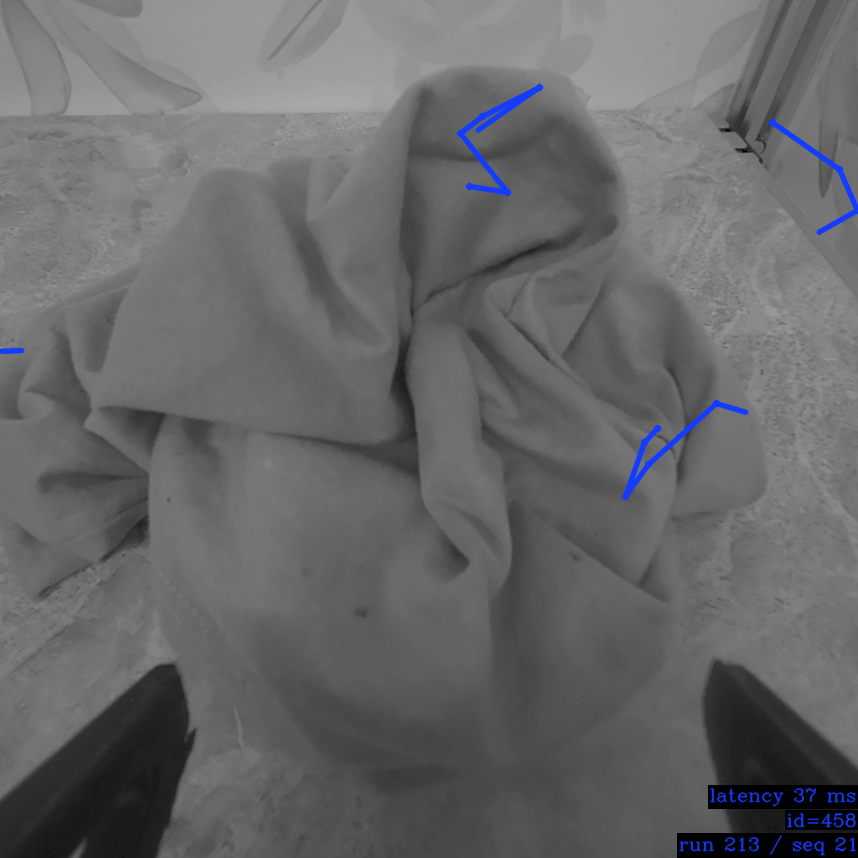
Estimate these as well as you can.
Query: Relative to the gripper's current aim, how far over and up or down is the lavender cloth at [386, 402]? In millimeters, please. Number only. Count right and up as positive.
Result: [-14, 22]
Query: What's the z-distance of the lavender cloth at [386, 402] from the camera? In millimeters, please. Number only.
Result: 136
